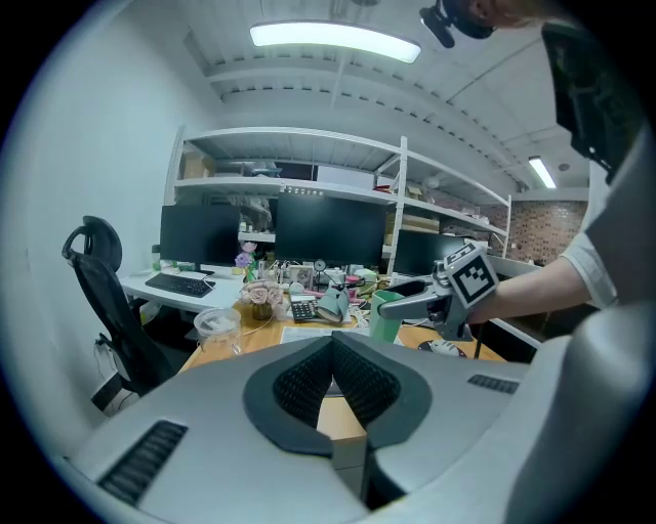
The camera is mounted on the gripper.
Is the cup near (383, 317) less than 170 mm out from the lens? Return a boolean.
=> False
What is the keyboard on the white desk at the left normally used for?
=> It is used for typing text and commands into a computer.
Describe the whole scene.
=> This is a fisheye view of an office workspace with white walls, desks, dark monitors and tall metal shelving behind them. A wooden desk is cluttered with small items, and a black office chair stands to the left. A person's arm reaches in from the right with a gripping device bearing a black-and-white square marker, while grey gripper jaws fill the foreground.
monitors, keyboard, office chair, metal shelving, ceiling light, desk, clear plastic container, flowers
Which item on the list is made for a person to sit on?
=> Chair
